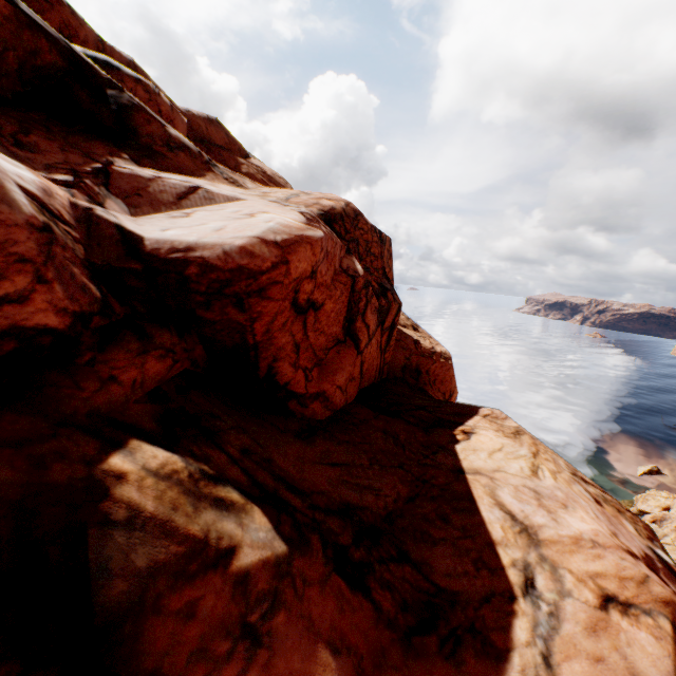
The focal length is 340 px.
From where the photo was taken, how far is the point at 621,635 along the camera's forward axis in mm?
5938

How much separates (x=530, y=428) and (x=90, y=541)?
56.4 m

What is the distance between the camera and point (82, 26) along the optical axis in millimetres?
16391

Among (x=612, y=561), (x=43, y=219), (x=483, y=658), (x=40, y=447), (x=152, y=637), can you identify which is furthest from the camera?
(x=612, y=561)

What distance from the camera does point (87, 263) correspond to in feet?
23.3

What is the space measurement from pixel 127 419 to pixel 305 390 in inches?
183

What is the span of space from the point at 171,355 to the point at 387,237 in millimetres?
13559

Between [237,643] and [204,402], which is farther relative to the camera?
[204,402]

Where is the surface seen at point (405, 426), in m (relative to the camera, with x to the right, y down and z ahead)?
(2.20, 2.90, 11.10)

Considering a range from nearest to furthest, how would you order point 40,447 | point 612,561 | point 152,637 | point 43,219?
point 152,637, point 40,447, point 43,219, point 612,561

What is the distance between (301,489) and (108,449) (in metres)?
3.73

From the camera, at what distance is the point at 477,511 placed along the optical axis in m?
7.97

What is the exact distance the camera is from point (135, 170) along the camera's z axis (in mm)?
10703

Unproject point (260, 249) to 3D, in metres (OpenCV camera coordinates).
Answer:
(-1.82, -2.07, 7.92)

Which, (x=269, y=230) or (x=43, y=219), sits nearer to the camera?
(x=43, y=219)

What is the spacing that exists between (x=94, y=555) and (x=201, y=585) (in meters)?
1.39

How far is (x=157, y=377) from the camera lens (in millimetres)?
7336

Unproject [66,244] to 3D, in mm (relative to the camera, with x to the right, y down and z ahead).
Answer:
(-5312, -1826, 6602)

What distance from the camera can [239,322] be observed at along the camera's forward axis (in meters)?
8.16

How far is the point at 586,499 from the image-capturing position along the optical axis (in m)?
8.95

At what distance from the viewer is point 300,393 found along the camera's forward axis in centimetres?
978

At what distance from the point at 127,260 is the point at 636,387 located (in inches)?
3951

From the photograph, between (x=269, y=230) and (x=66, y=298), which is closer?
(x=66, y=298)
